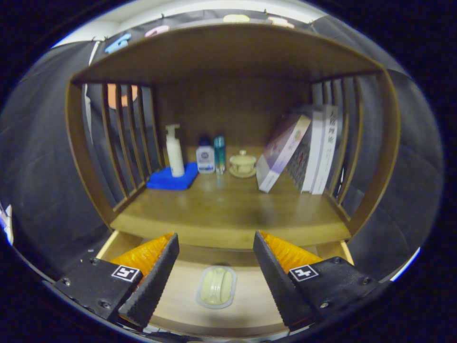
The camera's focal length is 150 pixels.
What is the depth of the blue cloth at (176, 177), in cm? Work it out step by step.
Actual size ≈ 16.4 cm
Edges: (146, 183), (197, 174)
Size in the image = √((197 - 146)² + (183 - 174)²) = 52 px
Distance = focal length × actual size / size in the image = 150 × 16.4 / 52 = 47.3 cm
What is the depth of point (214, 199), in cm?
37.5
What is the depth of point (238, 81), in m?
0.386
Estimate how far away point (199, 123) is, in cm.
47.3
